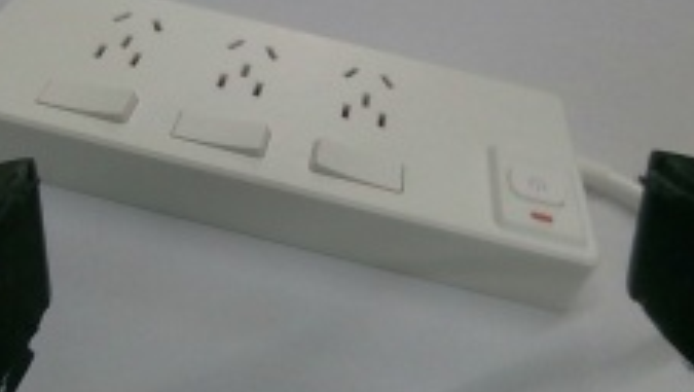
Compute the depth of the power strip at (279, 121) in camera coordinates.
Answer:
Somewhere near 21.8 cm.
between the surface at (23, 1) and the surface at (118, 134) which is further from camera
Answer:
the surface at (23, 1)
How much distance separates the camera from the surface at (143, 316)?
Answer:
It's about 18.3 cm away.
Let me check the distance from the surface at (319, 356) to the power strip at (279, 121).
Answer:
Straight line: 7.6 cm.
